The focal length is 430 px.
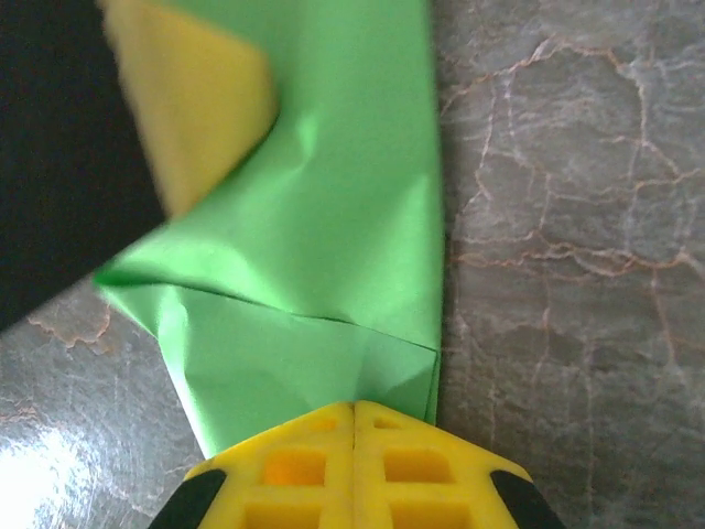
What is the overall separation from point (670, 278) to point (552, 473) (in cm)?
4.0

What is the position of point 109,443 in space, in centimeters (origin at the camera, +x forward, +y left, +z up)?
(13.5, 7.8, -5.8)

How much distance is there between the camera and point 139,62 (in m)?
0.066

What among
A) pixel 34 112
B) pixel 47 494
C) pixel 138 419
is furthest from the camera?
pixel 47 494

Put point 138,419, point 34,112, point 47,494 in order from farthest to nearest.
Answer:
point 47,494
point 138,419
point 34,112

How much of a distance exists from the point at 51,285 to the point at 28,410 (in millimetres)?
124

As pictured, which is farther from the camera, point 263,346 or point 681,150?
point 263,346

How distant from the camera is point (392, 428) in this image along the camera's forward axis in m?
0.080

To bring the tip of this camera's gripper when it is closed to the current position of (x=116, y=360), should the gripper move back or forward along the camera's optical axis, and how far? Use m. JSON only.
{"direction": "forward", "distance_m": 0.040}

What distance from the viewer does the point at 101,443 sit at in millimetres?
136

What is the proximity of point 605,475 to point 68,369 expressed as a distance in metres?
0.157

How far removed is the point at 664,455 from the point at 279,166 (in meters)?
0.094

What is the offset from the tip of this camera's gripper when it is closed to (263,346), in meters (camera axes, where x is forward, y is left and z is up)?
(0.012, 0.023, 0.014)

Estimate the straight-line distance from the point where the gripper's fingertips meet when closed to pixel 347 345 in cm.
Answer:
1.7

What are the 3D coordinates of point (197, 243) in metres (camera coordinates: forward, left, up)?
(0.112, 0.041, 0.005)

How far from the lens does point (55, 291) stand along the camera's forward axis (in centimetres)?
6.8

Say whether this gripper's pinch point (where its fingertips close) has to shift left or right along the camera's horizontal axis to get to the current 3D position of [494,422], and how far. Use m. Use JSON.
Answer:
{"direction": "right", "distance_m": 0.026}

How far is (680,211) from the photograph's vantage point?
70 millimetres

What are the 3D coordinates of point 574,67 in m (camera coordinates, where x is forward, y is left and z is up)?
(0.077, -0.039, 0.035)

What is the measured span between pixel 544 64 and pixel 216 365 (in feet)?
0.329

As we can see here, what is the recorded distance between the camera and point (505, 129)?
0.082 meters

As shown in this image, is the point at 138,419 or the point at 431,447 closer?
the point at 431,447

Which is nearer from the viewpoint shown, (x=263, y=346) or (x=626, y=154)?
(x=626, y=154)

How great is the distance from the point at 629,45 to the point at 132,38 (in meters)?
0.081

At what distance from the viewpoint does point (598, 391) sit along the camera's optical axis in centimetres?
7.5

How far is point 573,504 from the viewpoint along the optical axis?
0.252 ft

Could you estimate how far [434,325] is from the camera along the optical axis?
8.7 centimetres
